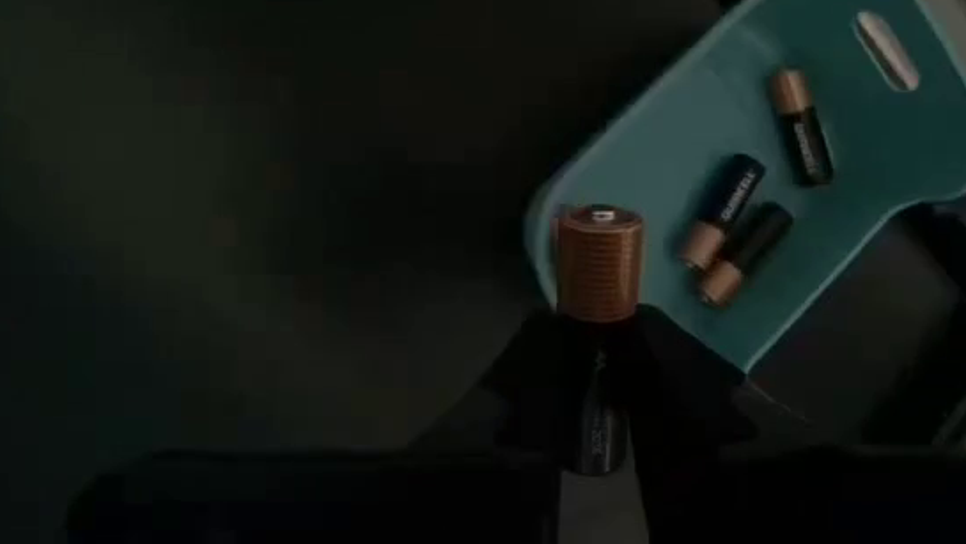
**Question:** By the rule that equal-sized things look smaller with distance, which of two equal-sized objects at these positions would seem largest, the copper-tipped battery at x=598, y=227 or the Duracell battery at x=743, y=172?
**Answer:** the copper-tipped battery

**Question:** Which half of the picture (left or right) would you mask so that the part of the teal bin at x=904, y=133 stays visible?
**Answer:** left

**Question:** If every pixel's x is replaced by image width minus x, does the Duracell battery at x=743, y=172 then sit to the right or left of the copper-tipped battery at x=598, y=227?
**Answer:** left

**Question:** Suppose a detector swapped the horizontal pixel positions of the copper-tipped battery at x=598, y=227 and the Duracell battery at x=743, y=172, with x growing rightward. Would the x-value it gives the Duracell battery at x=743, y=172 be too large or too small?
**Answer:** too small

